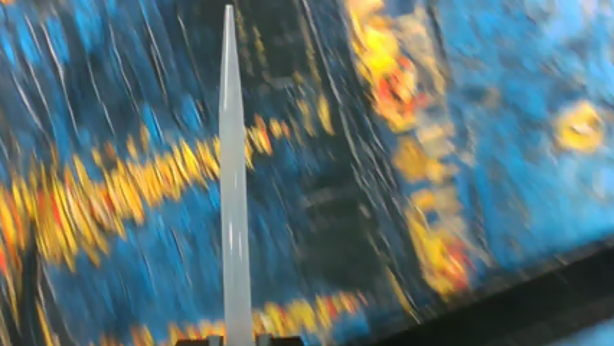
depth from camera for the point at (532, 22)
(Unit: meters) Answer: Around 0.325 meters.
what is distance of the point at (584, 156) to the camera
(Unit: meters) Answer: Around 0.345 meters.
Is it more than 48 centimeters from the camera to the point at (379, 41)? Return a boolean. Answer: False
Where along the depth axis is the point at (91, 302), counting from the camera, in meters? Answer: Around 0.364 meters.
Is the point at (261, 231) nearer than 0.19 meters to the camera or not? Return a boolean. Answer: False
